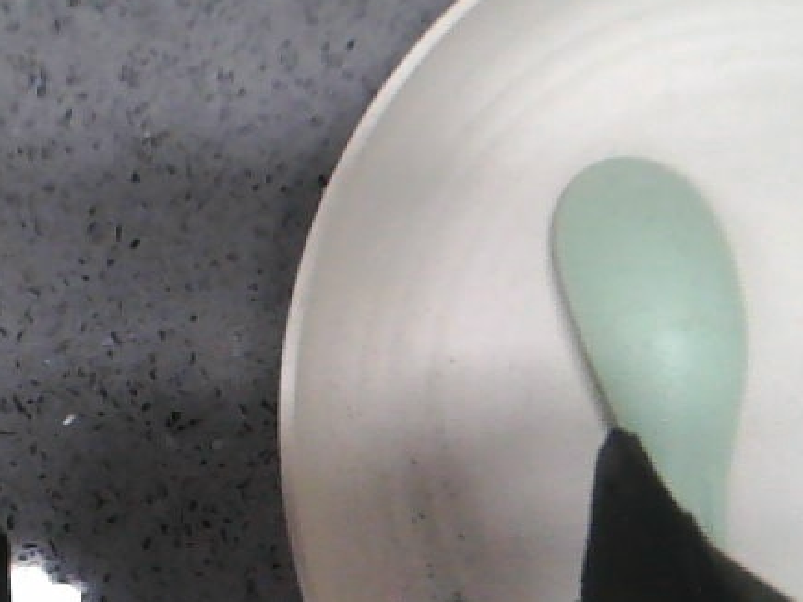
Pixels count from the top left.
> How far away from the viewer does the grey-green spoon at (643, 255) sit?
18.5 cm, roughly.
